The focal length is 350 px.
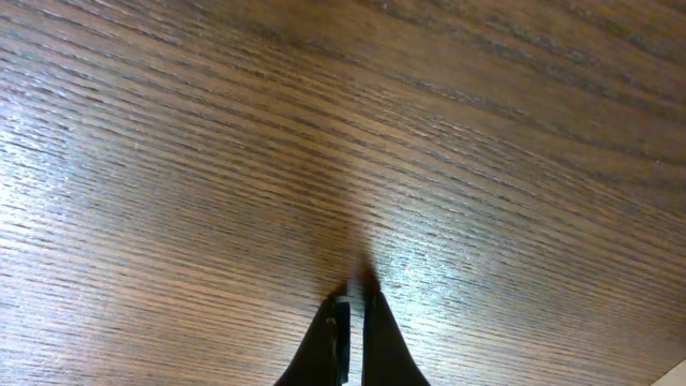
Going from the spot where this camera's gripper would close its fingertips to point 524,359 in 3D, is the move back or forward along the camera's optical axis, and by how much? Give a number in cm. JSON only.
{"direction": "forward", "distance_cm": 2.1}

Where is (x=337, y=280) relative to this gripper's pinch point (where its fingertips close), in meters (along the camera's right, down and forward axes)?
(-0.001, -0.011, -0.003)

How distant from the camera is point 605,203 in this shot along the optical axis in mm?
87

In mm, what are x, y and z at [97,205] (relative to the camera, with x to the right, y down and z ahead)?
(-54, 3, 75)

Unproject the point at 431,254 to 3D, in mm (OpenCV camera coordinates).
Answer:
(23, 16, 90)

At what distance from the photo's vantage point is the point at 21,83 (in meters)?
0.063

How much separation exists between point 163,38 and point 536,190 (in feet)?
0.282

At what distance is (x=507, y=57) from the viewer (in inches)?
2.67

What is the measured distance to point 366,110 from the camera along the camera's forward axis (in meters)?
0.071

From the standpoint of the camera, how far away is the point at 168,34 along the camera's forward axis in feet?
0.199

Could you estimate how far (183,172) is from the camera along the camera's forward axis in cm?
7.3

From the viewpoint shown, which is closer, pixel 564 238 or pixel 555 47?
pixel 555 47

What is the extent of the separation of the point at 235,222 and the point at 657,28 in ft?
0.315

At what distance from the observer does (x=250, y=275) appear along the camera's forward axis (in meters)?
0.089

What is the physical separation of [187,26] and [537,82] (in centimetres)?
6.8

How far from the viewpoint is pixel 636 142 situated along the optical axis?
3.14 inches

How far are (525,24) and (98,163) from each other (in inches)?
3.51

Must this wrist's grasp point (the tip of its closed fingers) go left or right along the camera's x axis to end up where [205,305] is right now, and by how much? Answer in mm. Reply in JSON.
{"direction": "left", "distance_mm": 36}

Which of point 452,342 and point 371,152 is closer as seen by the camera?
point 371,152

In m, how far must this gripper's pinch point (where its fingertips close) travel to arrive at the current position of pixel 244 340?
0.029

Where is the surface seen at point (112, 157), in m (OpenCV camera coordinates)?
(-0.047, -0.007, 0.070)

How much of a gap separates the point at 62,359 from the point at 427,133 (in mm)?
118

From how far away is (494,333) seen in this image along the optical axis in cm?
10.8

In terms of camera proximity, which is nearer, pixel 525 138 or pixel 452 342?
pixel 525 138
